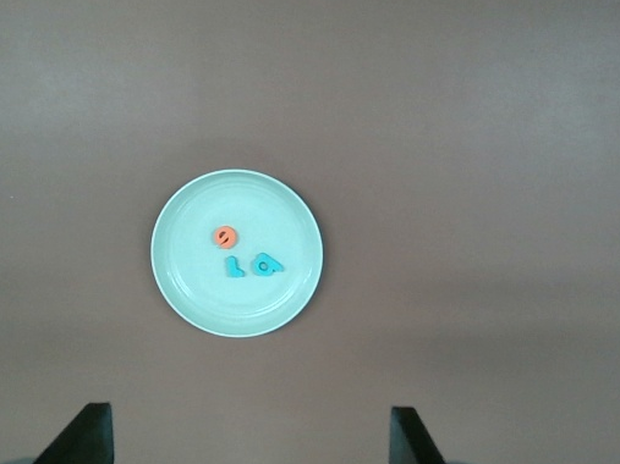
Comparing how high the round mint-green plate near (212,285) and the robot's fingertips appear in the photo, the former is higher.
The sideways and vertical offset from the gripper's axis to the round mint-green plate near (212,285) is 3.0 in left and 1.4 in down.
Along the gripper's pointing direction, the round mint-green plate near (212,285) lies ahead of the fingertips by 16.0 in.
